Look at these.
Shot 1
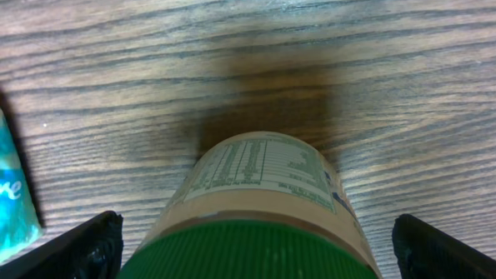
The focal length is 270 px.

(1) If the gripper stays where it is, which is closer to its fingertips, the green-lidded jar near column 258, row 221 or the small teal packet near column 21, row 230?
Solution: the green-lidded jar
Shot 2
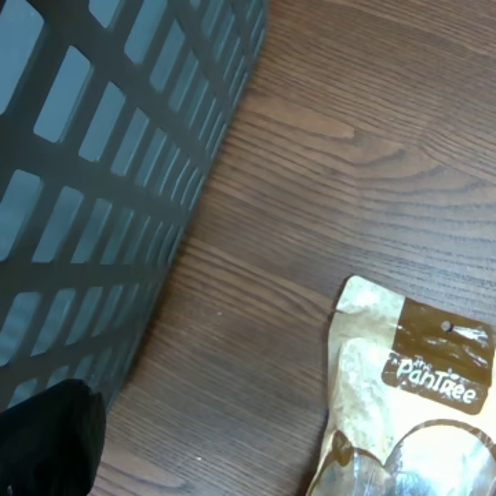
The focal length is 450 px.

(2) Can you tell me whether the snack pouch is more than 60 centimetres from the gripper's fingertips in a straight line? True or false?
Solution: false
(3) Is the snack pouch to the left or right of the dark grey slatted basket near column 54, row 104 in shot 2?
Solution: right
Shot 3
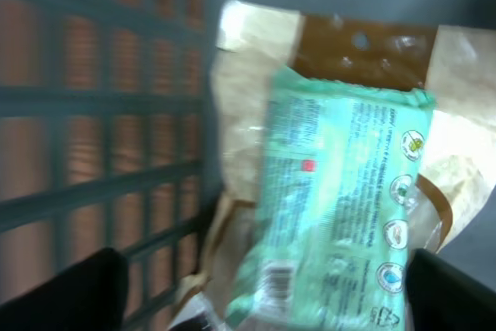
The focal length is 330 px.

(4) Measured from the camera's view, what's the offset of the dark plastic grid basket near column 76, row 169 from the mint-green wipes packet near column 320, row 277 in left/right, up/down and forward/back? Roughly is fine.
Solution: left by 10 centimetres; up by 5 centimetres; back by 2 centimetres
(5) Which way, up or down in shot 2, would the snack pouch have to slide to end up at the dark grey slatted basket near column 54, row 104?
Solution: up
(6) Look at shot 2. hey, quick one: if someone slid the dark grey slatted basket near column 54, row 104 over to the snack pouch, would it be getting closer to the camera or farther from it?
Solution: farther
